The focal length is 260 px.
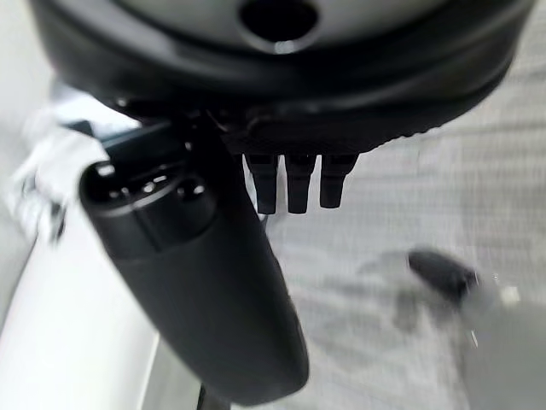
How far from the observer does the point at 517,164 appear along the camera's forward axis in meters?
0.530

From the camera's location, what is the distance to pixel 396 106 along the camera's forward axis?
5.6 centimetres

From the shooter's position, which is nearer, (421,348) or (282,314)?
(282,314)

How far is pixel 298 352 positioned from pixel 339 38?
0.077 m

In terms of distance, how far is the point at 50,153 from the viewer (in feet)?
2.100

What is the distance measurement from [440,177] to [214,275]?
684 millimetres

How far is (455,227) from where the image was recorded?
0.553 metres

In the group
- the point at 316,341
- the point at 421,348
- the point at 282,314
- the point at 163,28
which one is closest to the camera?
the point at 163,28

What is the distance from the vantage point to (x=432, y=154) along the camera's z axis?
2.029 feet

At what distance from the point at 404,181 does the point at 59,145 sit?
33.60 inches

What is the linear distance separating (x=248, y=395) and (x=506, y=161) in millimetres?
705

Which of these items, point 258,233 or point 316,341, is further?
point 316,341

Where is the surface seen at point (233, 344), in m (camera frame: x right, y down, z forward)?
(-0.009, 0.031, 0.061)

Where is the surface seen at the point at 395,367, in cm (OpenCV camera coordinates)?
(25.9, 32.3, 54.3)

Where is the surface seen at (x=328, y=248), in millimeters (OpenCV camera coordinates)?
(151, 95, 696)

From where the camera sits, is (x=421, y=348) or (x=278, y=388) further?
(x=421, y=348)

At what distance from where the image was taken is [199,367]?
2.52 inches

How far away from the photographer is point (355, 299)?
623mm

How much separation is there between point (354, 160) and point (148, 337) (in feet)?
1.578

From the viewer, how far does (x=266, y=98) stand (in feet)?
0.171

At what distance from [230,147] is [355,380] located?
0.673 m

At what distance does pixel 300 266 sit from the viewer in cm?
72.9

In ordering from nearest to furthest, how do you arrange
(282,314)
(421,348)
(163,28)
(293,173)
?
(163,28) → (282,314) → (293,173) → (421,348)
